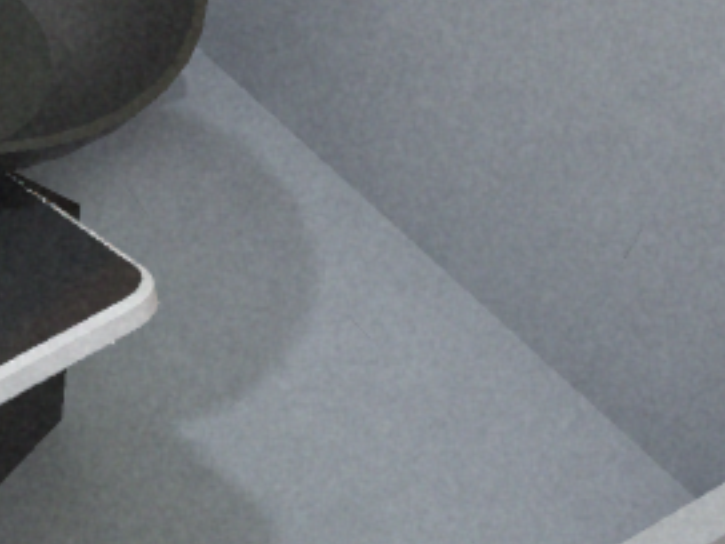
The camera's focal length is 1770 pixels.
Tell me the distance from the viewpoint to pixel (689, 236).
50.5 centimeters
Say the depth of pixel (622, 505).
53.1 centimeters
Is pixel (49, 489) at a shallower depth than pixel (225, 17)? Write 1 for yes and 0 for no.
1
